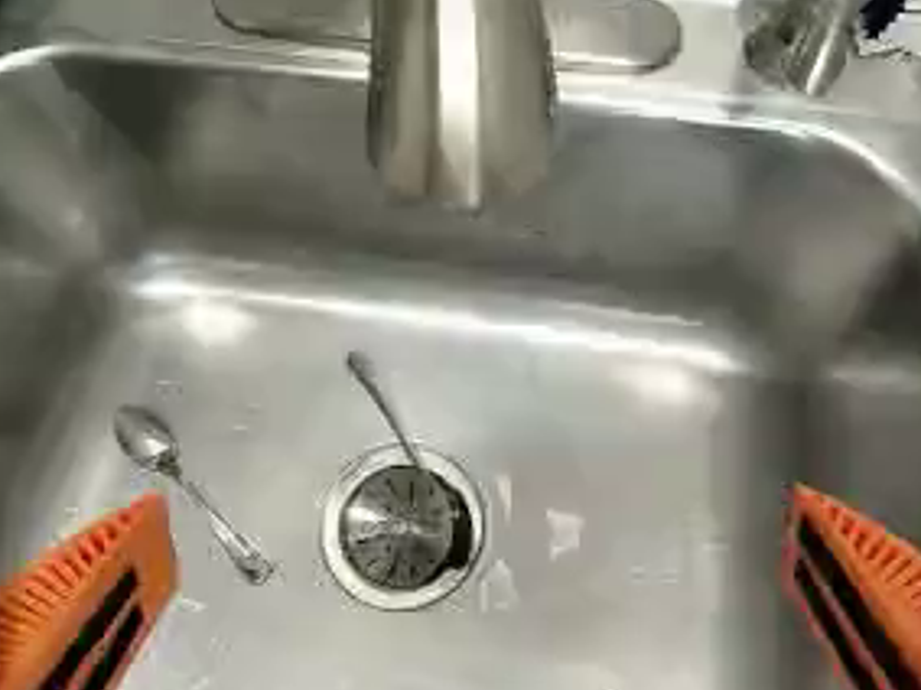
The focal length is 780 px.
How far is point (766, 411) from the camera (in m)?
0.539
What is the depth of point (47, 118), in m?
0.455
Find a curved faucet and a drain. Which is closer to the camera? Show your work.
Curved faucet: pixel (460, 40), depth ≈ 18.6 cm
Drain: pixel (401, 528), depth ≈ 54.6 cm
Compare the depths: 18.6 < 54.6
Answer: curved faucet
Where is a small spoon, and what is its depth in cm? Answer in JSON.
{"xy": [141, 431], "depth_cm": 55.2}
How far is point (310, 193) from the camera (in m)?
0.515
